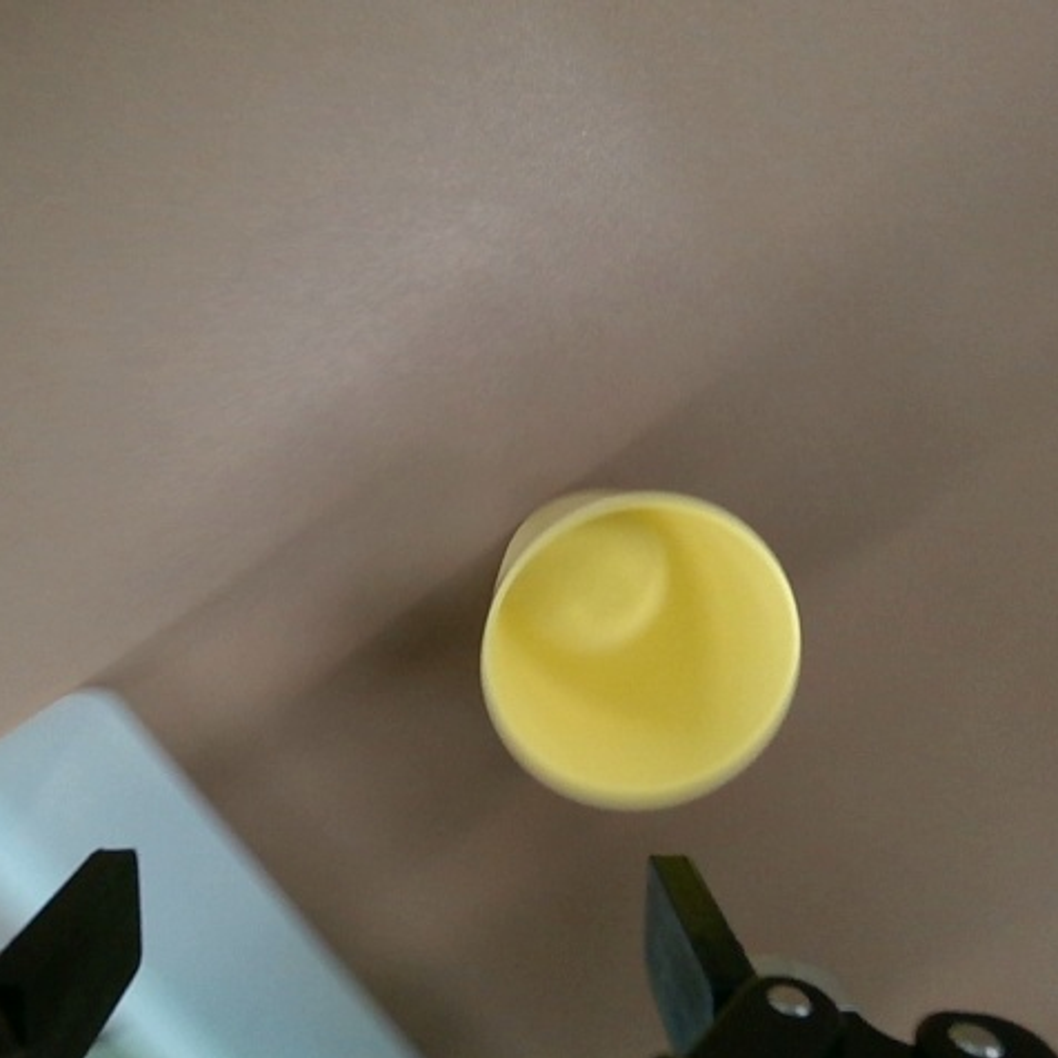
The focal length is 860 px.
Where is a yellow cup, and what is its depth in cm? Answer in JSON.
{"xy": [643, 650], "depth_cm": 28.1}
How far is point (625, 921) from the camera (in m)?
0.312
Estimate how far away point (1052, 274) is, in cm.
27.1
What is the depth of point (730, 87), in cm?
25.9
